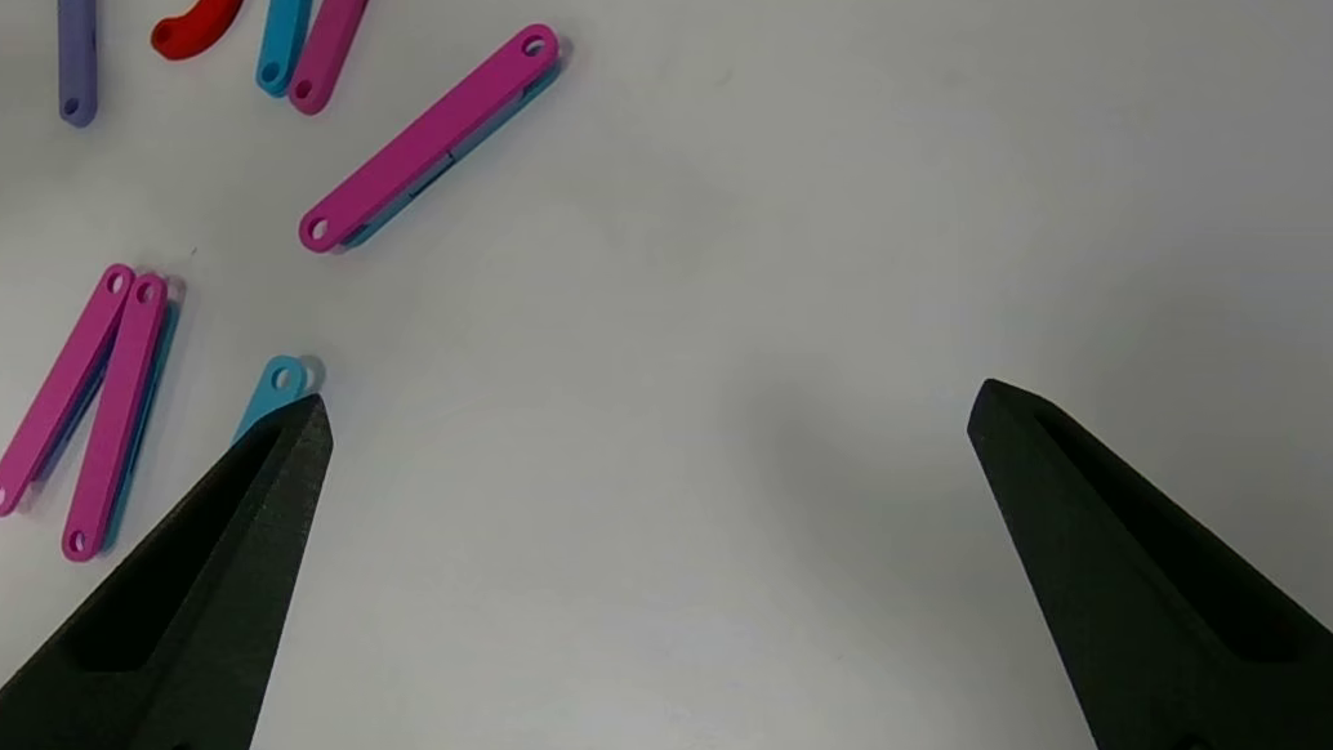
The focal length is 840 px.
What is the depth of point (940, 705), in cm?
24.8
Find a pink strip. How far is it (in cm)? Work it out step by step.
Pixel: (491, 88)
Edges: (303, 244), (555, 35)
Apparent size = sqrt((555 - 303)^2 + (244 - 35)^2) = 327 px
Physical size: about 13.0 cm
Depth = focal length * physical size / apparent size = 840 * 13.0 / 327 = 33.4 cm
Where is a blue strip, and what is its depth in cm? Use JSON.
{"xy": [285, 17], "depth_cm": 37.7}
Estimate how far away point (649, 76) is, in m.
0.32
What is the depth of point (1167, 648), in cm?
8.3
